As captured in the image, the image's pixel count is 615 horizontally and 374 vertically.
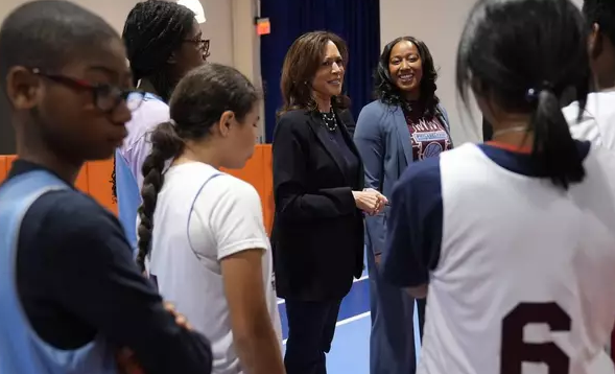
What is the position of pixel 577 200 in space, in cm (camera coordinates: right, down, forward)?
(43, 2, 107)

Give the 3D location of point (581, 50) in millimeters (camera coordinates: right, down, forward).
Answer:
(441, -220, 1084)

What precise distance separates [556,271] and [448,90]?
5563 millimetres

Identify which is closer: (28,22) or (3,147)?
(28,22)

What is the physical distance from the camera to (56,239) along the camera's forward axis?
86 cm

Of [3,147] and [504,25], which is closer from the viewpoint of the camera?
[504,25]

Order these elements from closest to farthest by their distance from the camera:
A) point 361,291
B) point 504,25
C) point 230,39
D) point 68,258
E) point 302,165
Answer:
point 68,258 → point 504,25 → point 302,165 → point 361,291 → point 230,39

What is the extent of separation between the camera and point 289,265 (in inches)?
99.5

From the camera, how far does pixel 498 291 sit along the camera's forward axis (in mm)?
1081

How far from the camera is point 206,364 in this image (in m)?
1.01

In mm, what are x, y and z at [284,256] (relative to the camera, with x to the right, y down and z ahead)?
(-87, 264, 2553)

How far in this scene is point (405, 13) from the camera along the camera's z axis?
6.83m

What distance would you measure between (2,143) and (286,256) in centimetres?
528

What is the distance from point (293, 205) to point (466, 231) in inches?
56.9

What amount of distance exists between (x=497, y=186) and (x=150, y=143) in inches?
41.1

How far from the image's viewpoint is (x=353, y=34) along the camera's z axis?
8474 mm

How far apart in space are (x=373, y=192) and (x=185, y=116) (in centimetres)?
119

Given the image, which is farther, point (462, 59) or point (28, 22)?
point (462, 59)

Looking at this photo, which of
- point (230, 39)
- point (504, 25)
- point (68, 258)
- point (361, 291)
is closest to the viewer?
point (68, 258)

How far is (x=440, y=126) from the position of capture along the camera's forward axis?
302cm

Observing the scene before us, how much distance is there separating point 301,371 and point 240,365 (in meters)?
1.10

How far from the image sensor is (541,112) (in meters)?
1.01

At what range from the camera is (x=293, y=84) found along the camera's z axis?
269 cm
